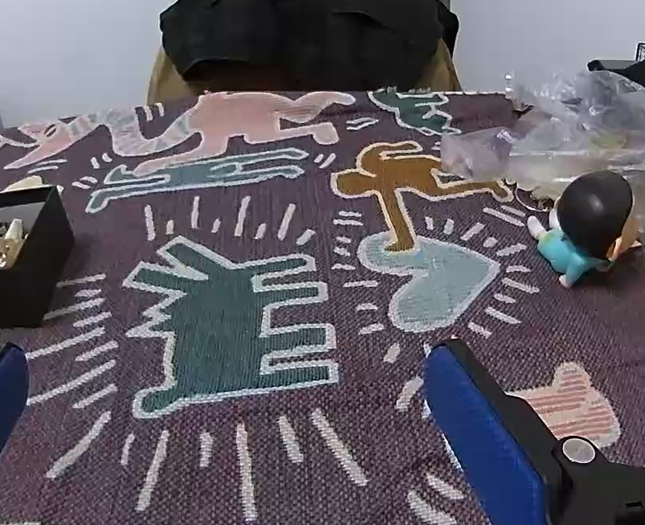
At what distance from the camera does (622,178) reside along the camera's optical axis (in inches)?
12.41

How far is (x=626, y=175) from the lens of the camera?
34.5cm

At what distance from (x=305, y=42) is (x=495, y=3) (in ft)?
3.168

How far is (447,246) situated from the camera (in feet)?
1.323

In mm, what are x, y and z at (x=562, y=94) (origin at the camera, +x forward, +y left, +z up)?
(467, -266, 167)

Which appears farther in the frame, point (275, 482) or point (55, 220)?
point (55, 220)

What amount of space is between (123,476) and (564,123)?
432 millimetres

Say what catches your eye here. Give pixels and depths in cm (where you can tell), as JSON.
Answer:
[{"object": "dark jacket", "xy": [310, 26], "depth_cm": 74.8}, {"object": "clear plastic bag", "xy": [610, 134]}]

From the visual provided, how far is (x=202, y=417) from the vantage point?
0.279 metres

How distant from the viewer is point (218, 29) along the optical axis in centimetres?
71.9

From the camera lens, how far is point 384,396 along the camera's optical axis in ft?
0.959

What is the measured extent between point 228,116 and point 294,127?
8.6 centimetres

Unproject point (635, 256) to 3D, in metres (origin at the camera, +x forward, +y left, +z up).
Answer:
(0.378, -0.282, -0.003)

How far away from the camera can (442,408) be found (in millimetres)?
113

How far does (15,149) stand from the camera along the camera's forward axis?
1.858 ft

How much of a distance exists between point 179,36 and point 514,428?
2.612 ft

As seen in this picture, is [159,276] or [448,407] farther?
[159,276]

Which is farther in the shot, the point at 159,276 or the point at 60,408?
the point at 159,276
